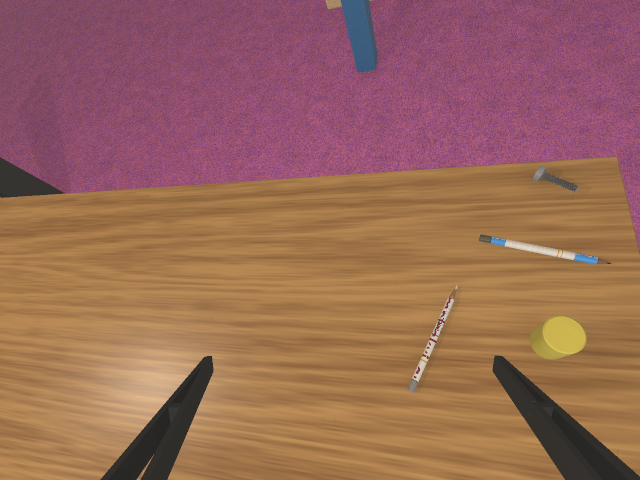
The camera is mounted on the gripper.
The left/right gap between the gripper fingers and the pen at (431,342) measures 107 millimeters right.
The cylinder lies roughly 277 millimeters from the fingertips.
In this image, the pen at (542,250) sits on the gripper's right.
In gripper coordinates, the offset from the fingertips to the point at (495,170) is 207 millimeters right, 38 millimeters up and 347 millimeters forward.
